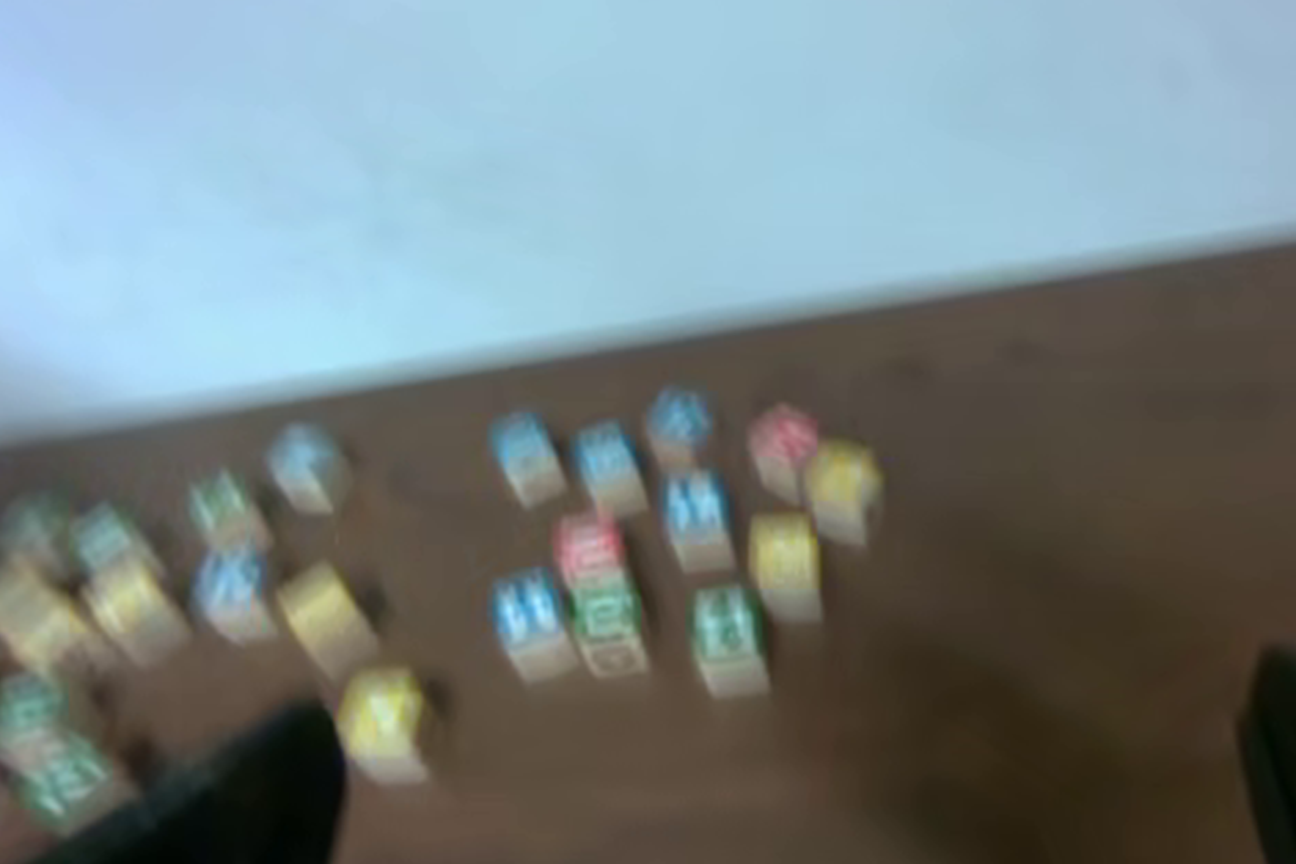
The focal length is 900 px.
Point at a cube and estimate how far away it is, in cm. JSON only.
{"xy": [727, 631], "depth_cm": 41.6}
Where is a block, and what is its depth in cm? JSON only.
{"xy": [323, 617], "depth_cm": 45.1}
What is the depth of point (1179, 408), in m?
0.531
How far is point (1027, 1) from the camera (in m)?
0.516
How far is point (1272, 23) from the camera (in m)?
0.536
